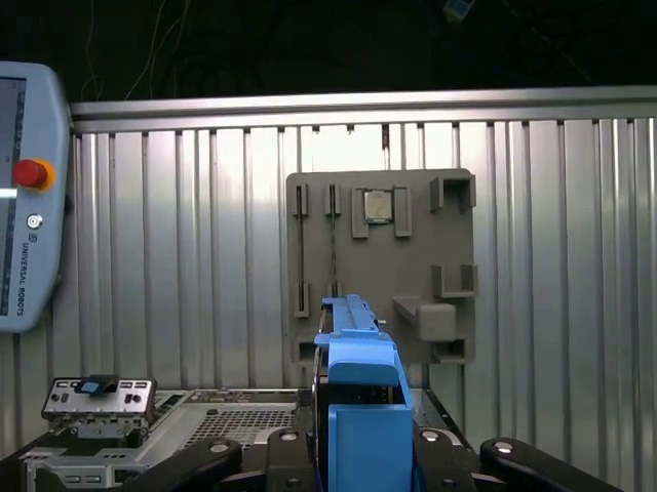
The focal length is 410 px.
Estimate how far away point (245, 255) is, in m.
0.468
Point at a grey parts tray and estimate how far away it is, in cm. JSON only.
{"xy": [384, 236], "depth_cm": 45.4}
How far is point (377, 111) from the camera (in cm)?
46.5
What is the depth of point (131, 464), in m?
0.296
